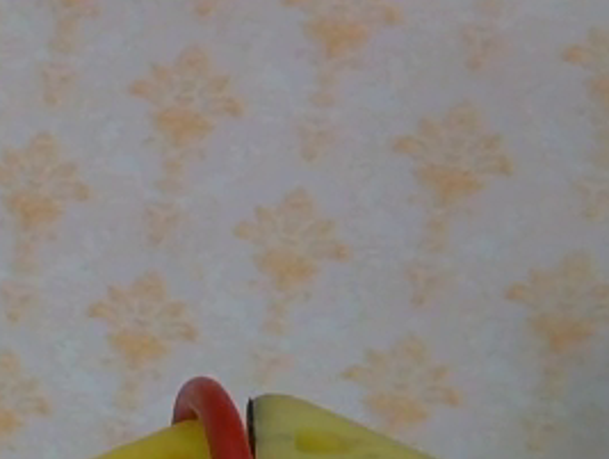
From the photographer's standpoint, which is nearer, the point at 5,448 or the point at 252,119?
the point at 252,119

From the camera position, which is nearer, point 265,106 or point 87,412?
point 265,106

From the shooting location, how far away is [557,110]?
0.45m

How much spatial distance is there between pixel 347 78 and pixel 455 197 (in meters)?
0.08

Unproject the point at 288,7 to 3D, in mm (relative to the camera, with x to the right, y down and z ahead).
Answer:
(-8, -114, 452)

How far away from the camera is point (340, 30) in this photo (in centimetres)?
45.2

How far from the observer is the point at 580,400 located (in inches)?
18.82

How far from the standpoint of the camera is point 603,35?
44.2cm

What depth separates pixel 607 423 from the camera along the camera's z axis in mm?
479

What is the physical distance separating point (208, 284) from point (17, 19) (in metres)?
0.17

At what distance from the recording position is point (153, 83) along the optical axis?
46.5 cm

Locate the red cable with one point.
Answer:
[215,416]

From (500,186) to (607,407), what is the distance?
12.5 centimetres

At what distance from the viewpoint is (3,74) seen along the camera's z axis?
471mm

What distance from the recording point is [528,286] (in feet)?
1.54

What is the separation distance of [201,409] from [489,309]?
0.40 metres

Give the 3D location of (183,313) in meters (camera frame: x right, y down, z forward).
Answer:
(-0.065, 0.044, 0.488)
